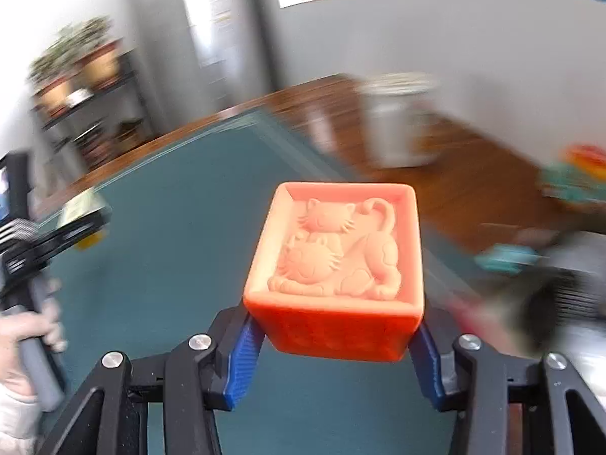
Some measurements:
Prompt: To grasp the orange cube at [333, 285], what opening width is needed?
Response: 0.051 metres.

